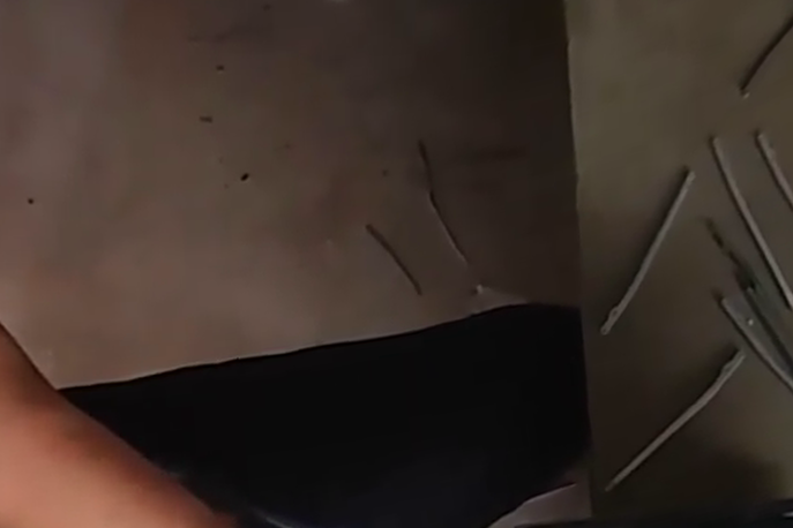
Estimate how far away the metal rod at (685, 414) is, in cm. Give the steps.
Edges: (743, 353), (610, 492)
Actual span: about 9.9 cm
Span in the image = sqrt((743 - 610)^2 + (492 - 353)^2) = 192 px
Focal length: about 900 px
Distance from the camera = focal length * actual span / span in the image = 900 * 9.9 / 192 = 46.4 cm
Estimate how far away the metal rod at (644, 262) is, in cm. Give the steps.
Edges: (694, 171), (606, 335)
Actual span: about 10.1 cm
Span in the image = sqrt((694 - 606)^2 + (335 - 171)^2) = 186 px
Distance from the camera = focal length * actual span / span in the image = 900 * 10.1 / 186 = 48.9 cm
